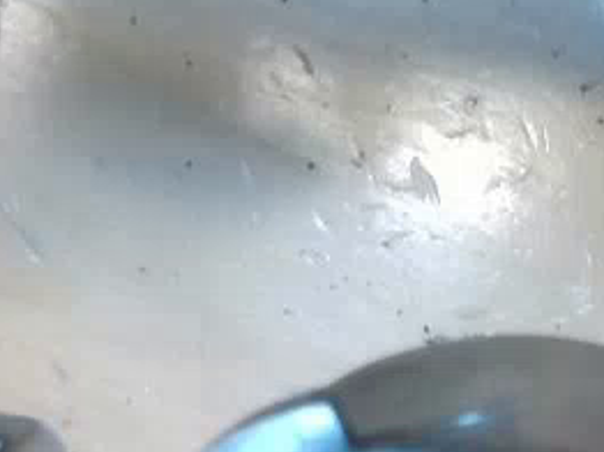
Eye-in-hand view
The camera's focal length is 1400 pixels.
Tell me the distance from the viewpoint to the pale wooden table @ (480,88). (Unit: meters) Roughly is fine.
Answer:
roughly 0.25 m
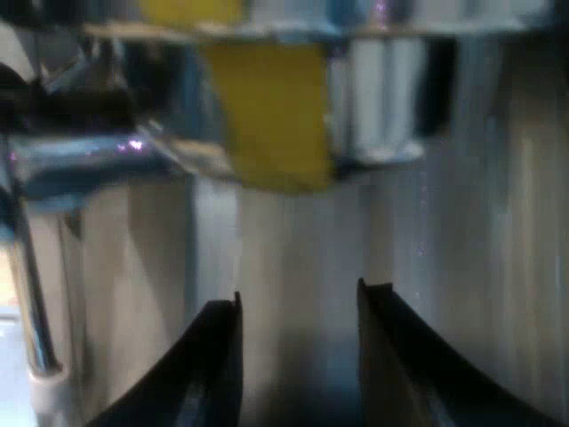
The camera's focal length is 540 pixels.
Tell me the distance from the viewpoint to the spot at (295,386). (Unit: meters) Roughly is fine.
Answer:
roughly 0.20 m
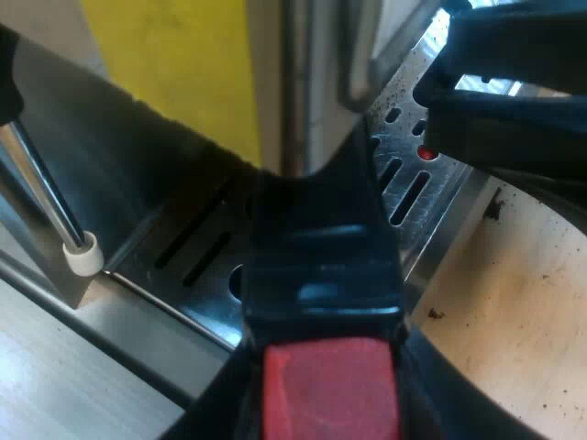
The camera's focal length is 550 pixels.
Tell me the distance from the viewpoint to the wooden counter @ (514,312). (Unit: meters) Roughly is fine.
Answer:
roughly 0.31 m
